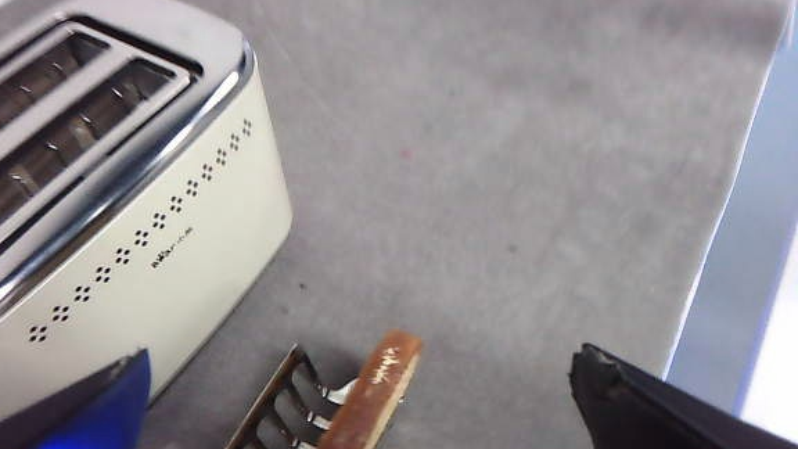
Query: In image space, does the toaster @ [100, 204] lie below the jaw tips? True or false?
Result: False.
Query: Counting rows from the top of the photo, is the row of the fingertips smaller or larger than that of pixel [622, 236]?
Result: Larger.
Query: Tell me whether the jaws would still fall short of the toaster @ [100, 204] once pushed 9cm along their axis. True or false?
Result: True.
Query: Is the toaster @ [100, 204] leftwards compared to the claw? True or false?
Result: True.
